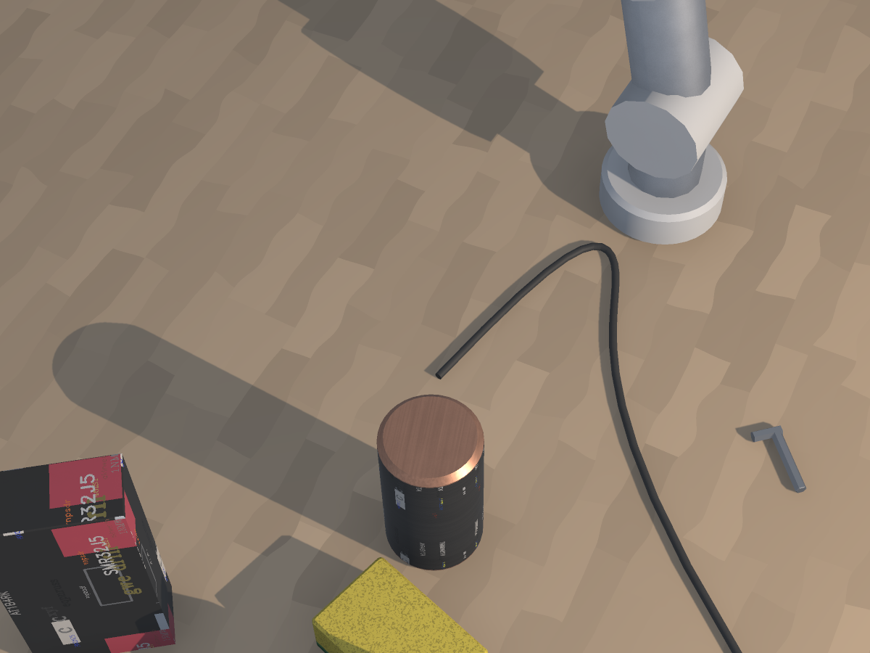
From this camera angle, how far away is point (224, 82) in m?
1.278

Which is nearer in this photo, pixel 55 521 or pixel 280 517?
pixel 55 521

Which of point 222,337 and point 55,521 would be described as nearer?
point 55,521

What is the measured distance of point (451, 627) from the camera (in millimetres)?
956

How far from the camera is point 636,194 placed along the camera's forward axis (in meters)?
1.155

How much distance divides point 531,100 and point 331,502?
1.312 feet

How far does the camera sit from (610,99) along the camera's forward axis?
125.8cm

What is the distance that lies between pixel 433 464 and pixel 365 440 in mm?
160

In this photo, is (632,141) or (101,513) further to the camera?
(632,141)

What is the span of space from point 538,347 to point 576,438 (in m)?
0.081

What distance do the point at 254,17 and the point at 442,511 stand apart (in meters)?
0.557

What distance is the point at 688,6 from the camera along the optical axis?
1015 millimetres

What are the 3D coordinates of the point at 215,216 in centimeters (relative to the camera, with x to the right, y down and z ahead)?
(-17.1, -8.6, 119.6)

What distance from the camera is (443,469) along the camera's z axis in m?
0.924

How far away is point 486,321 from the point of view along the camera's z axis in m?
1.128

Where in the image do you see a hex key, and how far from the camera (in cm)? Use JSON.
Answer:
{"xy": [783, 453], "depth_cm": 105.7}

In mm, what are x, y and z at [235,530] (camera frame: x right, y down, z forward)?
(-135, 139, 1039)

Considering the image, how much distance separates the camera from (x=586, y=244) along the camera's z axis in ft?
3.828
